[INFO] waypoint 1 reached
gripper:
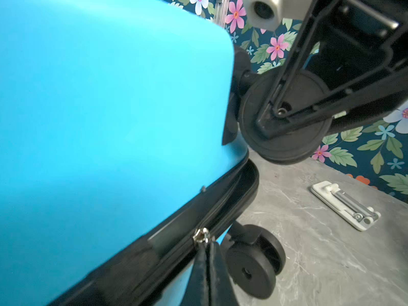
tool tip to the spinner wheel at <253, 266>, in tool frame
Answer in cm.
Right 4.1 cm, down 8.1 cm and forward 4.2 cm.
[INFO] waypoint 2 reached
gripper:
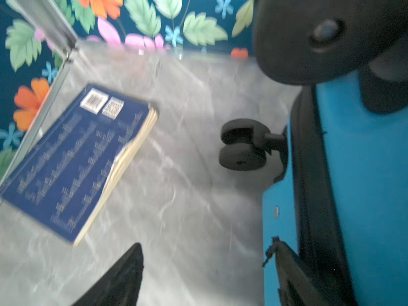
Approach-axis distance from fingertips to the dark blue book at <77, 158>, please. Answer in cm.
14.1 cm.
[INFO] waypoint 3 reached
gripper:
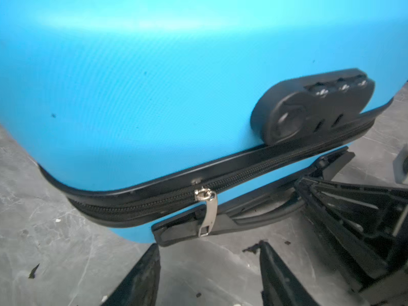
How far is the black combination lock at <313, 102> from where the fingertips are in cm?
8.9 cm.
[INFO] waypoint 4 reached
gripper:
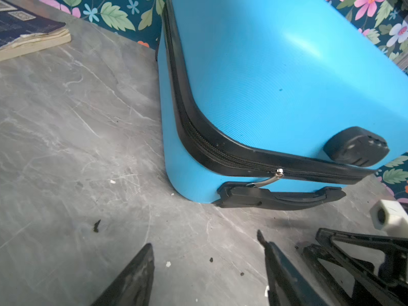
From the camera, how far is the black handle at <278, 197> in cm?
20.2 cm.
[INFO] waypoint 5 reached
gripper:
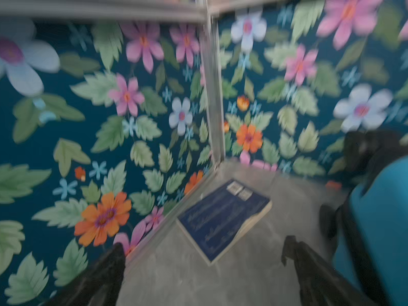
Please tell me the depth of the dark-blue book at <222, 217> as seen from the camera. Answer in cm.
39.5 cm.
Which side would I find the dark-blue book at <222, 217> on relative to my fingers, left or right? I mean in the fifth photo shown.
Right.
